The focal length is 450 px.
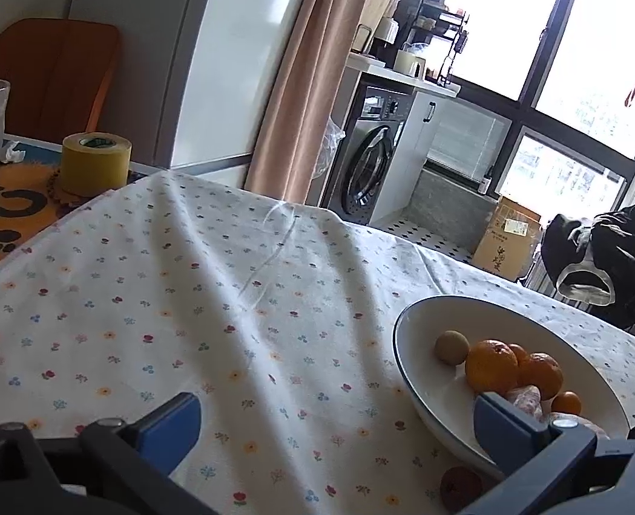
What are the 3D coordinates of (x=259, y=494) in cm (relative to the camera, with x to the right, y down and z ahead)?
(-3.0, 11.8, 20.1)

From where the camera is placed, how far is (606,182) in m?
2.376

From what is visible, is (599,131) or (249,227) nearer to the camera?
(249,227)

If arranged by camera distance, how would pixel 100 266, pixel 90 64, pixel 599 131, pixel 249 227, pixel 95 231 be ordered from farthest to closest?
pixel 599 131 > pixel 90 64 > pixel 249 227 > pixel 95 231 > pixel 100 266

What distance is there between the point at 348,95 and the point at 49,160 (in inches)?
50.19

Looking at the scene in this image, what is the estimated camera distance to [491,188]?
2.733 metres

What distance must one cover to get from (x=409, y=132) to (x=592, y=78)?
1262 millimetres

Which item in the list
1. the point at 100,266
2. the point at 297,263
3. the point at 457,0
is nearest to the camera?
the point at 100,266

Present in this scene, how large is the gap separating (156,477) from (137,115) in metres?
1.031

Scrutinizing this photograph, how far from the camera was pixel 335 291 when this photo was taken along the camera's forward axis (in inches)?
15.88

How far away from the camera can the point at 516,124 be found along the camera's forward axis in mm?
2567

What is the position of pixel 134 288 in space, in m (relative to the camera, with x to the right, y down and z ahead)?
(-0.138, 0.021, 0.320)

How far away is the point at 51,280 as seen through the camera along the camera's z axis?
11.43 inches

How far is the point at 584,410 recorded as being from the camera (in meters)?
0.310

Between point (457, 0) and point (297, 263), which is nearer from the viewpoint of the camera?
point (297, 263)

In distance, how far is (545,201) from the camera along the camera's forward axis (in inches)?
103.45

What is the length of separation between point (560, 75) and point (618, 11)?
2.010 feet

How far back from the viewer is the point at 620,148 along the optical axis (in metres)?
2.238

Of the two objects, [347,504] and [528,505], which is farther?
[347,504]

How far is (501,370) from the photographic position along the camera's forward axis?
307 mm

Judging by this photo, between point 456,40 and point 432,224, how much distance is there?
1222mm

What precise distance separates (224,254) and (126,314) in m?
0.127

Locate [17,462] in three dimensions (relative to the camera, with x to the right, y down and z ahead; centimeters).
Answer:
(-6.6, 4.3, 7.4)
